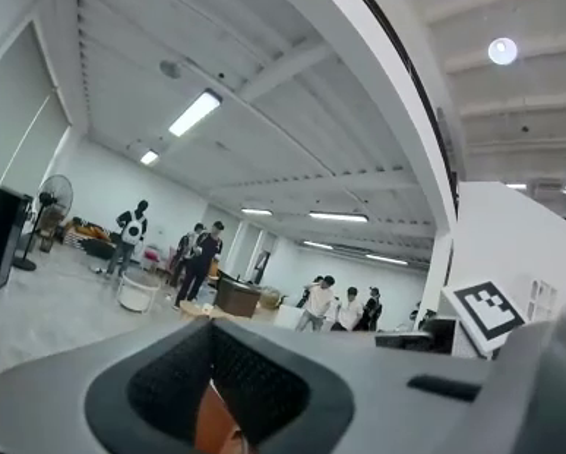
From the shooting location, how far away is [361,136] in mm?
2349

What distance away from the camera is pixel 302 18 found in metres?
1.168

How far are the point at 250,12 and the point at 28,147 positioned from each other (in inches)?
133.61

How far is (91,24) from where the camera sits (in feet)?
3.488

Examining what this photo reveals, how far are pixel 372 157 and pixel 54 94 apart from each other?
442.4cm

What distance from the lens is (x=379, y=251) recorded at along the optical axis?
5.800 metres

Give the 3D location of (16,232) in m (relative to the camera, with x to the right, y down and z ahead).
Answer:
(-2.434, 0.117, 1.104)

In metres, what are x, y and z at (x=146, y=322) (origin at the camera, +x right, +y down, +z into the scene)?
(-1.707, 1.336, 2.439)

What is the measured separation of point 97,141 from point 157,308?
3.955 m

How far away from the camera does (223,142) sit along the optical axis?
10.317 ft

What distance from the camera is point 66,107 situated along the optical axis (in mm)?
2139

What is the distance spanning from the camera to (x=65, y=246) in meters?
3.186

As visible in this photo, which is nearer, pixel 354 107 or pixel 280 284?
pixel 354 107

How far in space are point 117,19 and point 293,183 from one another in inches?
132.90

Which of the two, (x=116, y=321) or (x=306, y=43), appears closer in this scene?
(x=306, y=43)

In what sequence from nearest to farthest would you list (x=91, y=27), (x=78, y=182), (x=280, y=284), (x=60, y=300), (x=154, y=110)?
(x=91, y=27), (x=60, y=300), (x=154, y=110), (x=78, y=182), (x=280, y=284)

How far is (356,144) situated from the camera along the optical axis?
2.504m

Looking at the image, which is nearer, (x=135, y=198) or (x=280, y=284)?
(x=135, y=198)

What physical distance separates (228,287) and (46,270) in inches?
126.31

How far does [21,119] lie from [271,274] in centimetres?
650.8

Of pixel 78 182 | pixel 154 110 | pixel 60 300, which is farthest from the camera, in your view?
pixel 78 182

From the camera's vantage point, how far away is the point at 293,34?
51.41 inches

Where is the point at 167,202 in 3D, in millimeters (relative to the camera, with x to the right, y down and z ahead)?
(-2722, -565, 4742)
